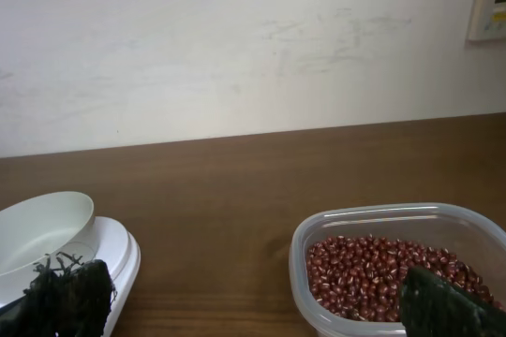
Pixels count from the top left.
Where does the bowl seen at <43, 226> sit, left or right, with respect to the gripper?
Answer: That's left.
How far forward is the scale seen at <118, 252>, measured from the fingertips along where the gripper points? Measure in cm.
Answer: About 17.4 cm, forward only.
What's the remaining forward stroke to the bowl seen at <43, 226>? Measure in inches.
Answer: 7.9 in or so.
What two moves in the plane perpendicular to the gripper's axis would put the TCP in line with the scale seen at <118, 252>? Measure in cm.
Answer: Go 14.6 cm left and 13.7 cm down.
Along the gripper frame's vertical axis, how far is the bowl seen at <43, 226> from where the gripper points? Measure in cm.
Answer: You'd move 12.4 cm down.
